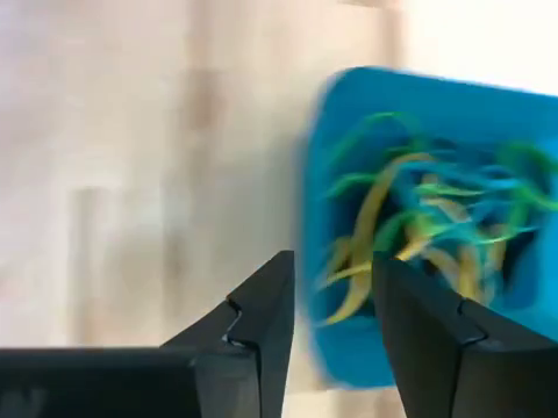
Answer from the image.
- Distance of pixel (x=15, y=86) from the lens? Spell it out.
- nineteen centimetres
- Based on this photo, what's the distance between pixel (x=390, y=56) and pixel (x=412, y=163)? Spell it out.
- eight centimetres
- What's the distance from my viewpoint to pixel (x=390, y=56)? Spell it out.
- twenty-two centimetres
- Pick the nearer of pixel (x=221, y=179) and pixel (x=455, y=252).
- pixel (x=455, y=252)
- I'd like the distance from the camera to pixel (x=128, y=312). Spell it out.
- nineteen centimetres
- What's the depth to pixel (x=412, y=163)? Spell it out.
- nineteen centimetres
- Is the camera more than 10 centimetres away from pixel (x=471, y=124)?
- yep
